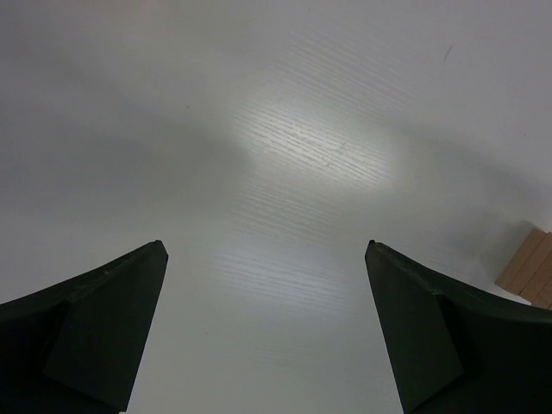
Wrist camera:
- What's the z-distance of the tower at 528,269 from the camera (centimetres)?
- 35.5 cm
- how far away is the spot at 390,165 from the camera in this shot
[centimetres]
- 29.3 cm
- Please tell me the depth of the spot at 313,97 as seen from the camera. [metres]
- 0.257 m
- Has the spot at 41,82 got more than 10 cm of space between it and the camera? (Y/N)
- Y
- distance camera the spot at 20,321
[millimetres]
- 66 mm
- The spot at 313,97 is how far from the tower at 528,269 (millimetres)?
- 298 mm
